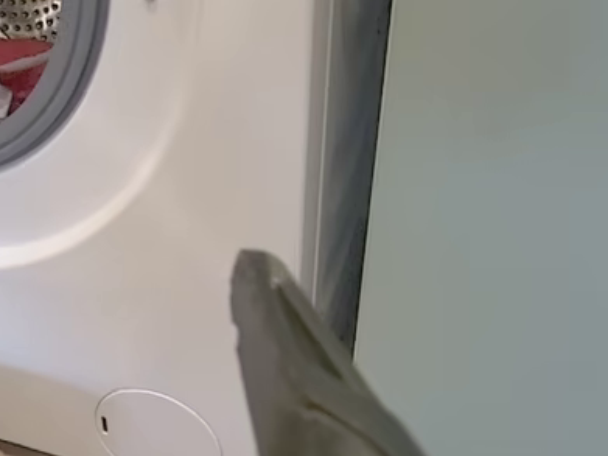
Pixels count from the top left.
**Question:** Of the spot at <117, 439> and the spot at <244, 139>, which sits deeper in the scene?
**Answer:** The spot at <117, 439>

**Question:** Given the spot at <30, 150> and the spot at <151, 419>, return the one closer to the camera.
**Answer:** The spot at <30, 150>

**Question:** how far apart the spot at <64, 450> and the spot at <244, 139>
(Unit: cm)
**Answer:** Around 37.7 cm

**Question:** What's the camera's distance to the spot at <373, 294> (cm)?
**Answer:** Around 52.9 cm

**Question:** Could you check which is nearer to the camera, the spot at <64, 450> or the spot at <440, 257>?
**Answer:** The spot at <440, 257>

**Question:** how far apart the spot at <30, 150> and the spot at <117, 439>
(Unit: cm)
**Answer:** Around 27.2 cm

